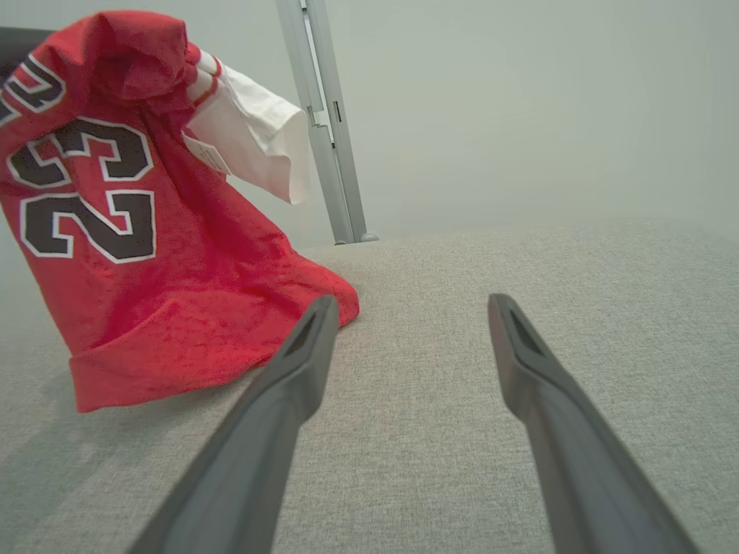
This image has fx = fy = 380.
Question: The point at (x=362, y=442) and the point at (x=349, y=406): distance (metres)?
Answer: 0.028 metres

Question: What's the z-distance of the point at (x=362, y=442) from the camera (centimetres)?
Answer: 22.7 centimetres

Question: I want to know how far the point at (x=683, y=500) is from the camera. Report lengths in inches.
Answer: 6.6 inches

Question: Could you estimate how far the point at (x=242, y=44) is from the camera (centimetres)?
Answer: 65.2 centimetres

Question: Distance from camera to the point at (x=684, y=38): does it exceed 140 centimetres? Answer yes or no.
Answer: no

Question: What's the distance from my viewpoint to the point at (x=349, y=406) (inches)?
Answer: 9.8 inches

